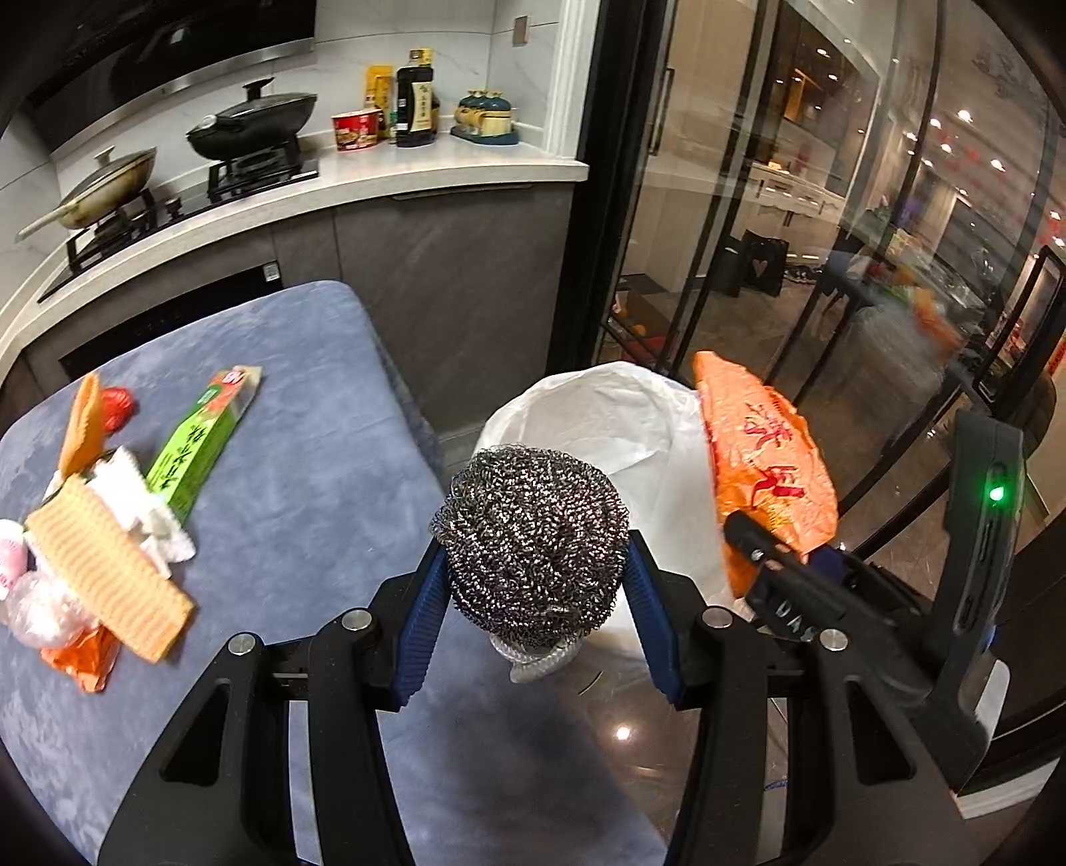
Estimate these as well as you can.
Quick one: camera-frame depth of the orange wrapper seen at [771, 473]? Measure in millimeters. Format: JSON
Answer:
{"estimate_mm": 185}
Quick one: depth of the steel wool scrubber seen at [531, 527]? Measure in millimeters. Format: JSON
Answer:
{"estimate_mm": 100}
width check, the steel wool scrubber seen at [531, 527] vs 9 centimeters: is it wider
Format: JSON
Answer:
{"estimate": false}
